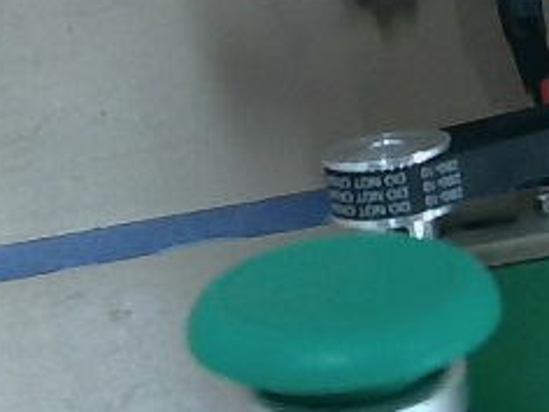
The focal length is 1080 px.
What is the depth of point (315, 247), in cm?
15.6
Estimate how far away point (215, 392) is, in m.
0.303
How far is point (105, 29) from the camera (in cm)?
28.1
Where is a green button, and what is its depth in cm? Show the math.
Pixel: (340, 315)
Edge pixels: (188, 327), (499, 303)
Apparent size = sqrt((499 - 188)^2 + (327 - 303)^2) = 312 px
Physical size: about 4.0 cm
Distance from the camera = focal length * physical size / apparent size = 1080 * 4.0 / 312 = 13.8 cm
